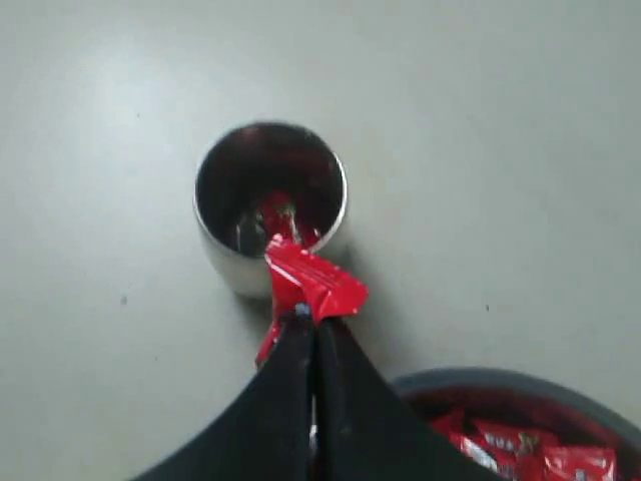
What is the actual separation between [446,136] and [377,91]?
0.054 metres

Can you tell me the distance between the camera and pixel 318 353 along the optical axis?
9.7 centimetres

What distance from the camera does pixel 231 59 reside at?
33.0cm

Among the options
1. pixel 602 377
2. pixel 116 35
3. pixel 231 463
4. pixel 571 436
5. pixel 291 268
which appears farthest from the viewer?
pixel 116 35

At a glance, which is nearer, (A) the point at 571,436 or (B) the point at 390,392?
(B) the point at 390,392

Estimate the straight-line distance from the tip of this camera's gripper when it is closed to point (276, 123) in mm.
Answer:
125

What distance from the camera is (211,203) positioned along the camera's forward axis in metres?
0.239

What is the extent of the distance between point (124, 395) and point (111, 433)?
0.018 metres

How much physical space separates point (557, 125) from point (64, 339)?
31.5 cm

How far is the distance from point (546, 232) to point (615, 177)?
6.0cm

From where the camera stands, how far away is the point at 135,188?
0.295 m

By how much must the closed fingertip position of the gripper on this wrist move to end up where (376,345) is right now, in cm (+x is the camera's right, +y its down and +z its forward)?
(3.1, 3.5, 14.4)

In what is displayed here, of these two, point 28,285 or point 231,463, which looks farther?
point 28,285

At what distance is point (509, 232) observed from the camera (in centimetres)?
28.9

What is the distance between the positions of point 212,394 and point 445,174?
0.182 m

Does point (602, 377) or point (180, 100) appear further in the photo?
point (180, 100)

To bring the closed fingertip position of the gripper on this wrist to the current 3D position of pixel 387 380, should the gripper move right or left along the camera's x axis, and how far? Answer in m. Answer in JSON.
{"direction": "right", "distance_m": 0.036}

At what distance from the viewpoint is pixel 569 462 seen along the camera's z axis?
22.5 cm

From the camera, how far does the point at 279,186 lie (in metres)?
0.267

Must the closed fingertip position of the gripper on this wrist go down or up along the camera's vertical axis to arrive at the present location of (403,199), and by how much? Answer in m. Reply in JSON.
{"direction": "up", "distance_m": 0.044}

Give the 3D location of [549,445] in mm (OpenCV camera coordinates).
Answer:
(107, 105, 232)

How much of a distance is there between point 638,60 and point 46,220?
390mm

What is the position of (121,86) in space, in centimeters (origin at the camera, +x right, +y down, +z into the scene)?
(-12.7, -8.6, 32.1)

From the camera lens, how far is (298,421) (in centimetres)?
7.4

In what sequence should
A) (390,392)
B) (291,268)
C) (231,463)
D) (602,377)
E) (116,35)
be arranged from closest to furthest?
1. (231,463)
2. (390,392)
3. (291,268)
4. (602,377)
5. (116,35)

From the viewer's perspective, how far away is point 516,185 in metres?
0.300

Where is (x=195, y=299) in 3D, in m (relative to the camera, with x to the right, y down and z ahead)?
(-0.068, 0.044, 0.271)
